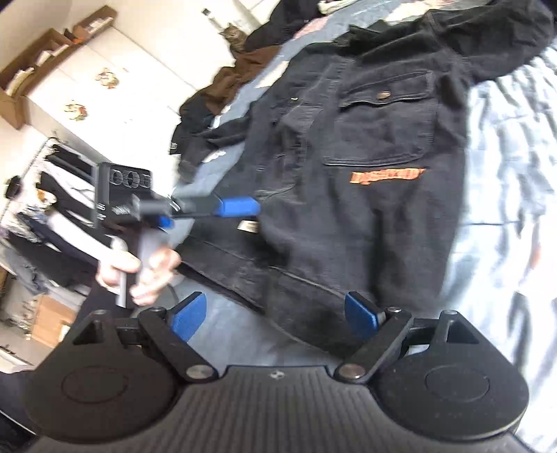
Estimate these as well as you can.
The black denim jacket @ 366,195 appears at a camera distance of 25.4 centimeters.
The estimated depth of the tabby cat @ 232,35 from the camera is 130.5 centimeters.
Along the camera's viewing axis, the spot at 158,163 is 200.4 centimeters out.
